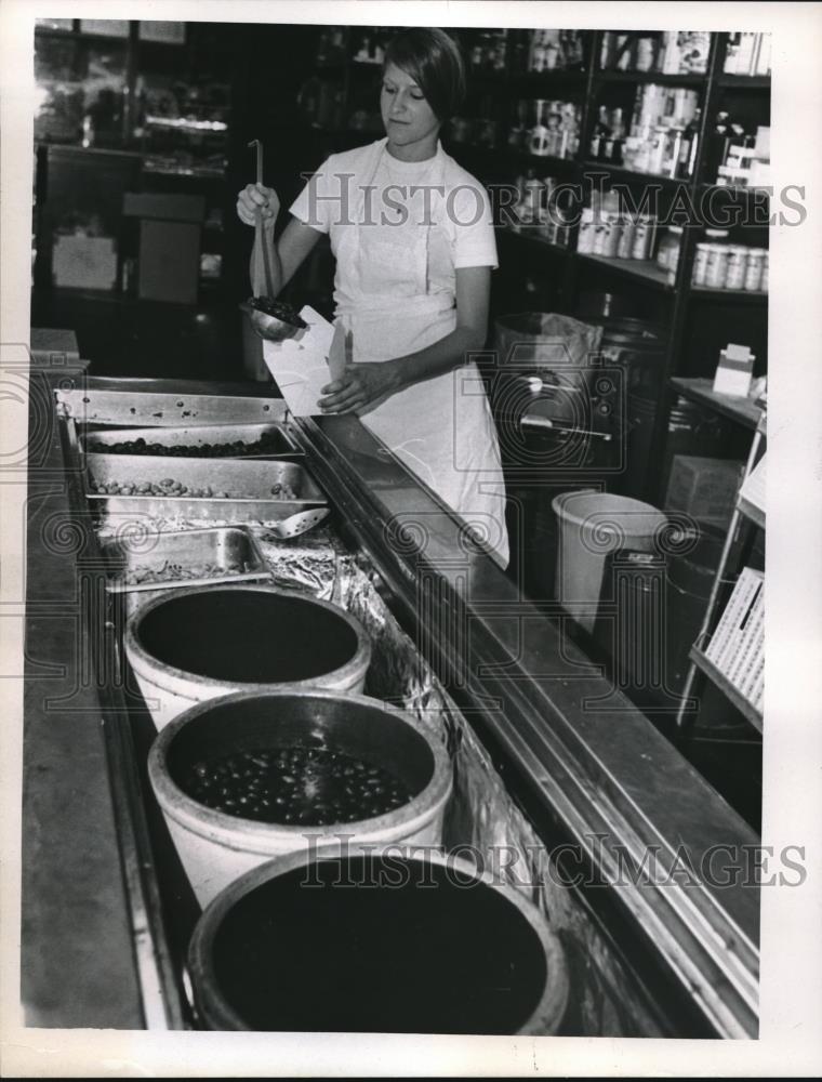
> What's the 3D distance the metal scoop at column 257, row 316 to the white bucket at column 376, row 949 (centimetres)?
152.0
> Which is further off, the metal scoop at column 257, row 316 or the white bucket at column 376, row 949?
metal scoop
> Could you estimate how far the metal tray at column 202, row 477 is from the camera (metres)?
3.192
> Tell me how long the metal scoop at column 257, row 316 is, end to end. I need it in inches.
15.2
